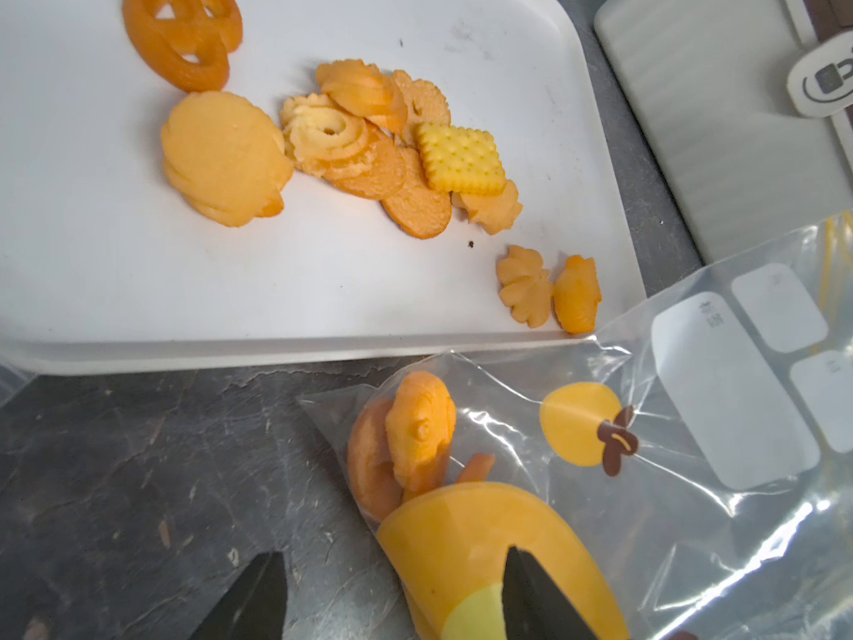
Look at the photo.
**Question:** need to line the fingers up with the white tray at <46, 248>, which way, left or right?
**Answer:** To bring the tool in line with the white tray at <46, 248>, nudge it left.

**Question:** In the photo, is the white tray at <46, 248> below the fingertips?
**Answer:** No.

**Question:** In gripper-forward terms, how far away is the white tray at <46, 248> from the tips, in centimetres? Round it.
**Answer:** The remaining forward travel before the fingers are even with the white tray at <46, 248> is 5 centimetres.

